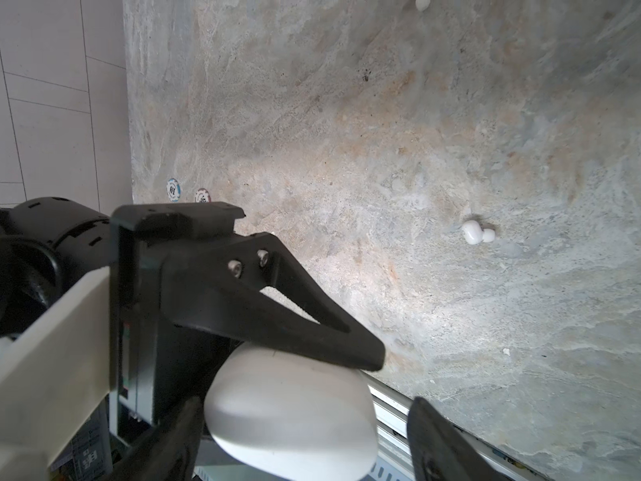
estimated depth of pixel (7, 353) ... 0.060 m.
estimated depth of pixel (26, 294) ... 0.121 m.
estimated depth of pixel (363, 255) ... 0.335 m.
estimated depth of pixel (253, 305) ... 0.086 m.
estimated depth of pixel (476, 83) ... 0.261 m.
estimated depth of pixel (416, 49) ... 0.281 m.
